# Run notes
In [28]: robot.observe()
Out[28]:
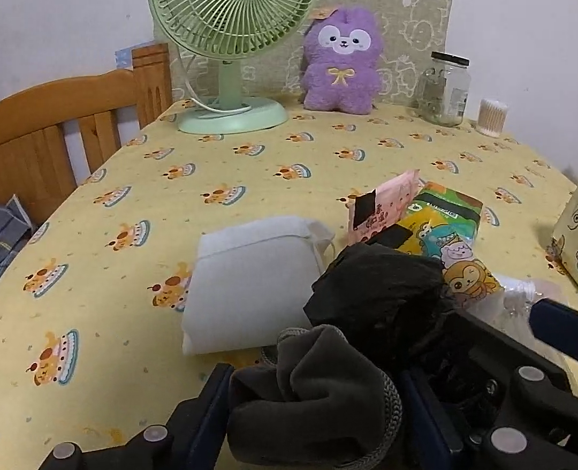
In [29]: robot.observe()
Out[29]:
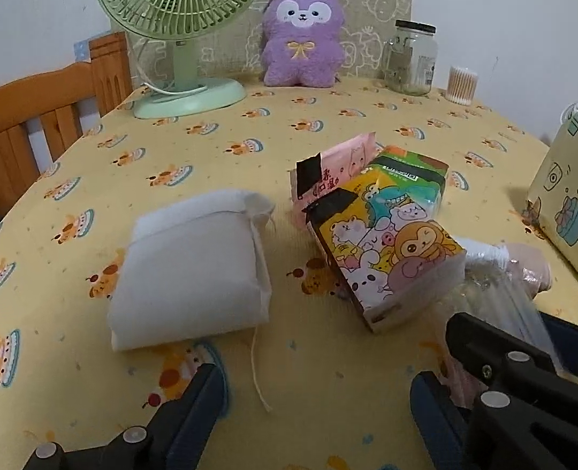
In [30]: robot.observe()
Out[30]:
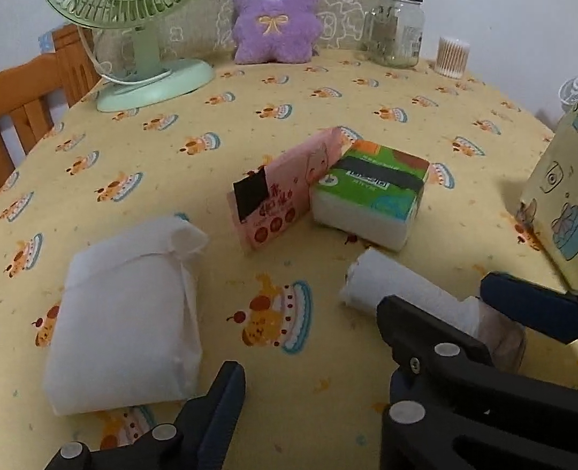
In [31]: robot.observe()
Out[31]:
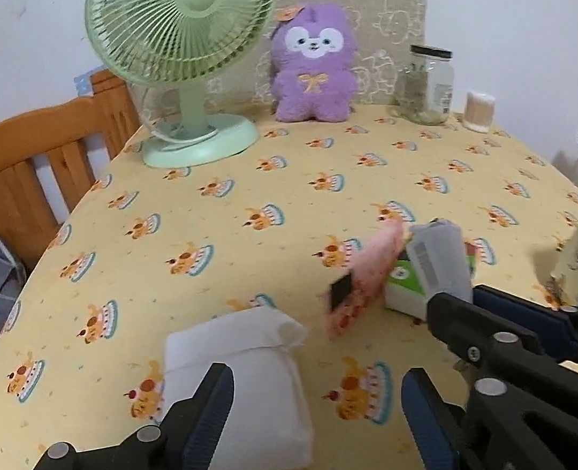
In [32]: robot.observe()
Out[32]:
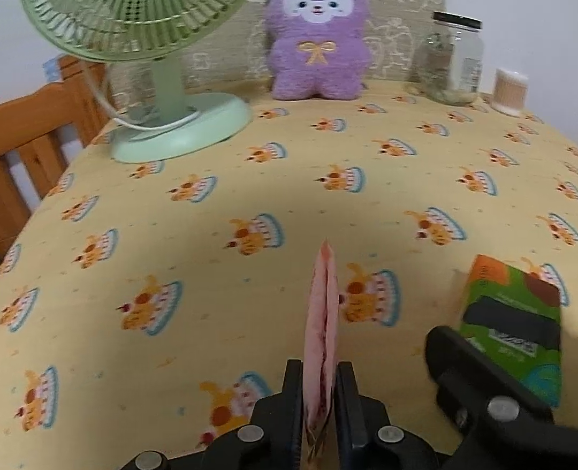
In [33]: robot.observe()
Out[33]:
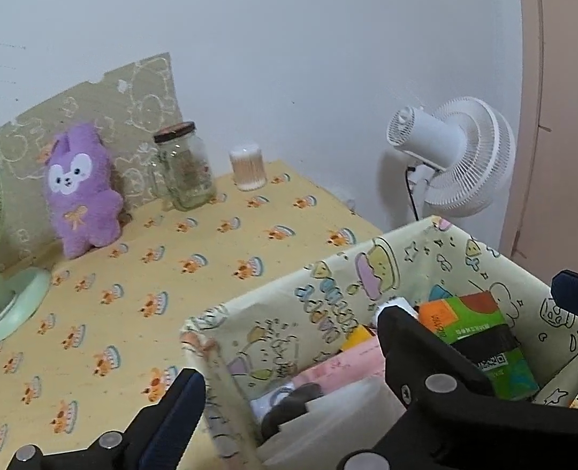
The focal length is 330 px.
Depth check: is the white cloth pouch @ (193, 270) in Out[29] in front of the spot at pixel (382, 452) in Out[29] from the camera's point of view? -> No
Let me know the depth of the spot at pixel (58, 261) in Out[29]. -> ~177 mm
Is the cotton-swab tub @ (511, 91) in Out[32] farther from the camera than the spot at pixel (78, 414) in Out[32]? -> Yes
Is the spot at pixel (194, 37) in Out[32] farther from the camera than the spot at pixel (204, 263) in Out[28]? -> Yes
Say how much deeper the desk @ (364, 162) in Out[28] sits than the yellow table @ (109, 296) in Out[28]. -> ~171 mm
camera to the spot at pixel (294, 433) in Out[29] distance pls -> ~101 mm
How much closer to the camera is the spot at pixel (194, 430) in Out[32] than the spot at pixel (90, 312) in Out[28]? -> 55 mm
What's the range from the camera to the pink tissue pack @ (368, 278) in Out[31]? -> ~191 mm
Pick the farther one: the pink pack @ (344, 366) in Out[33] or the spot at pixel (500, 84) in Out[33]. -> The spot at pixel (500, 84) in Out[33]
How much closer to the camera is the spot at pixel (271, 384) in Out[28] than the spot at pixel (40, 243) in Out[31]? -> 591 mm
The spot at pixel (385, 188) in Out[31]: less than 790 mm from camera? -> Yes
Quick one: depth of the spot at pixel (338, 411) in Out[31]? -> ~150 mm
